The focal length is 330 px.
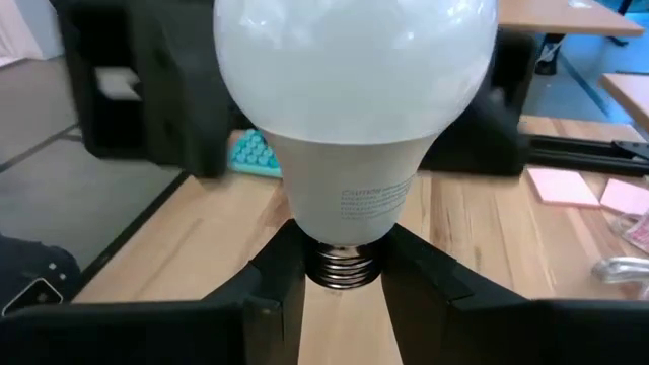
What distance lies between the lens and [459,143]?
100mm

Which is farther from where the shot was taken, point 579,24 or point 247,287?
point 579,24

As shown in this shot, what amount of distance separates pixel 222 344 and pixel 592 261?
1.644 feet

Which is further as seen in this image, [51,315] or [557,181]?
[557,181]

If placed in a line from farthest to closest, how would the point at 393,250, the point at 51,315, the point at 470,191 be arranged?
the point at 470,191, the point at 393,250, the point at 51,315

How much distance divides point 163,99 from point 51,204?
216.0cm

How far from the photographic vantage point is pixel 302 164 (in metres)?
0.069

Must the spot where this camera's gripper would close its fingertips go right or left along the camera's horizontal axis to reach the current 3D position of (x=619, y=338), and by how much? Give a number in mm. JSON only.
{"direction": "right", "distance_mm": 23}

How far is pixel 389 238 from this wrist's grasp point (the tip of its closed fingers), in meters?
0.019

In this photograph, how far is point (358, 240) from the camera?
8.6cm

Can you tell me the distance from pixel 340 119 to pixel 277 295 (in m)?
0.034

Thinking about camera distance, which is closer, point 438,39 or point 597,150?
point 438,39

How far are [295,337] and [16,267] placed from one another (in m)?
0.426

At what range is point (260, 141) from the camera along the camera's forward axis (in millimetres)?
585

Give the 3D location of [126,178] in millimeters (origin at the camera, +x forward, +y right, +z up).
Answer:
(1905, -1139, 20)

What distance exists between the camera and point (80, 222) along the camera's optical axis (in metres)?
1.632

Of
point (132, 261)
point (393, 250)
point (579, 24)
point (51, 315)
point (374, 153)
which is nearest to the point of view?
point (51, 315)

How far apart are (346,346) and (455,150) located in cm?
28.1

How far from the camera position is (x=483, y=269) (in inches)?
15.38

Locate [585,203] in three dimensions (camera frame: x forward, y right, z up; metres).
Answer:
(0.468, 0.378, -0.030)

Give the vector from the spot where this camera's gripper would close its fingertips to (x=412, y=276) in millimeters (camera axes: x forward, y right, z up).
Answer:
(-34, 10, -3)

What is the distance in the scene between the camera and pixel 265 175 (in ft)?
1.761

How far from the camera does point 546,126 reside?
656 millimetres

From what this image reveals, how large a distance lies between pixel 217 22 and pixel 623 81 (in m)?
1.086

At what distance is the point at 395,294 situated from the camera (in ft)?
0.285

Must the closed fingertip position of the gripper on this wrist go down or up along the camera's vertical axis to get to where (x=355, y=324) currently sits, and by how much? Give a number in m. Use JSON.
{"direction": "down", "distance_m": 0.130}

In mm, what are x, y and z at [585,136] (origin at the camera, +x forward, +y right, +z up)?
(619, 500, 87)
